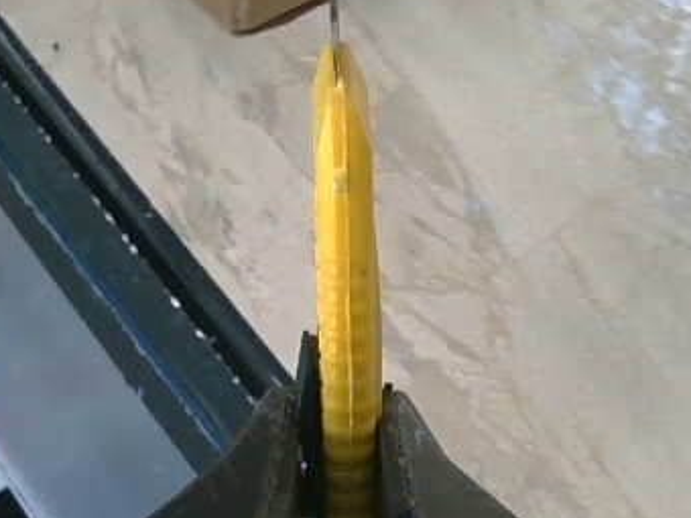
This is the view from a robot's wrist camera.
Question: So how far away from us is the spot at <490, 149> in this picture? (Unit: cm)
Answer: ~26.1 cm.

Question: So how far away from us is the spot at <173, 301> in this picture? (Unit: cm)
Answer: ~45.1 cm.

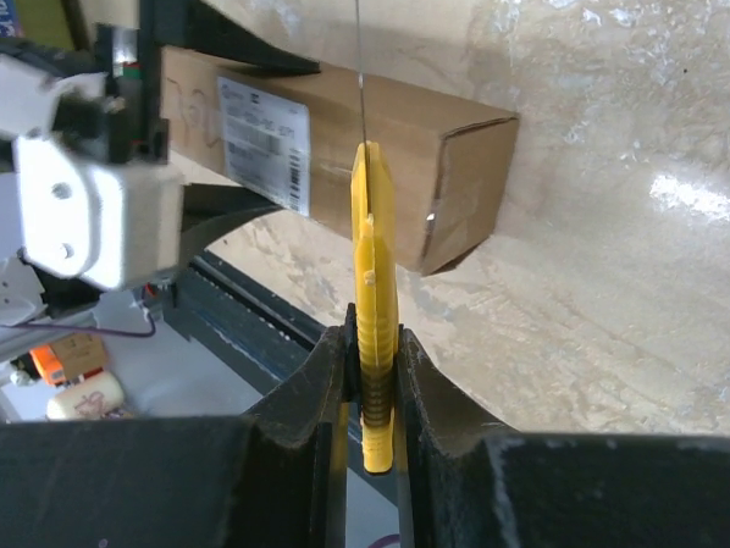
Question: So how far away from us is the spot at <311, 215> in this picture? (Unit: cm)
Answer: ~27.0 cm.

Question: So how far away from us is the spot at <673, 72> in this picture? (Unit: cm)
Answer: ~19.5 cm.

